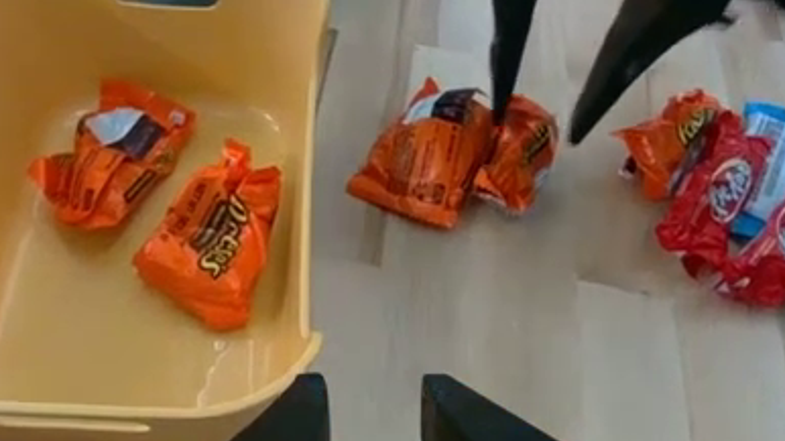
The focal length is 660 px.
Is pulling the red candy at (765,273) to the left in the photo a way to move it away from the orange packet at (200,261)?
no

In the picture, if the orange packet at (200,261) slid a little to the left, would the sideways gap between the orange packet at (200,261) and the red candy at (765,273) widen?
yes

